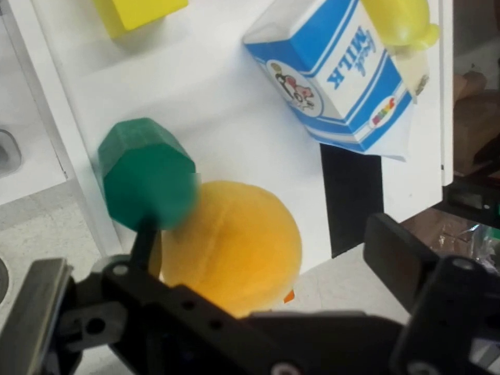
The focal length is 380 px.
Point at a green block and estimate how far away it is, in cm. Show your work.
Pixel: (146, 163)
Edge pixels: (102, 181), (195, 168)
Span in the image = sqrt((195 - 102)**2 + (181 - 168)**2) = 94 px
True span ~ 3.6 cm
Distance = focal length * true span / span in the image = 380 * 3.6 / 94 = 14.6 cm
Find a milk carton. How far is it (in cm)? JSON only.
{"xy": [312, 40], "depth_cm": 16.5}
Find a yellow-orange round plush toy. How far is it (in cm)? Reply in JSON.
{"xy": [231, 251], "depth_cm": 16.2}
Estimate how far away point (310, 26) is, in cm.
16.3
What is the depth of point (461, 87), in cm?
149.5
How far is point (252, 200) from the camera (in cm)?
17.3
